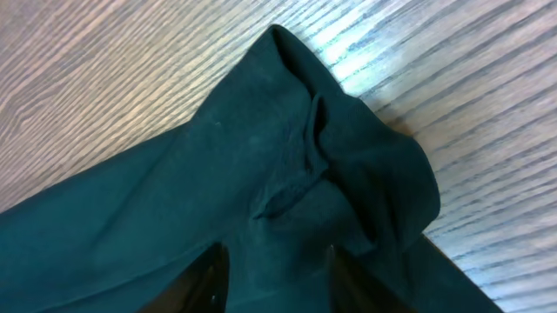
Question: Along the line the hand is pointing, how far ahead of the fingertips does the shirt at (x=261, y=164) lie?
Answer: 70 mm or so.

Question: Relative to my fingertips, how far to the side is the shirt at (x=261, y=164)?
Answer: Around 8 mm left.

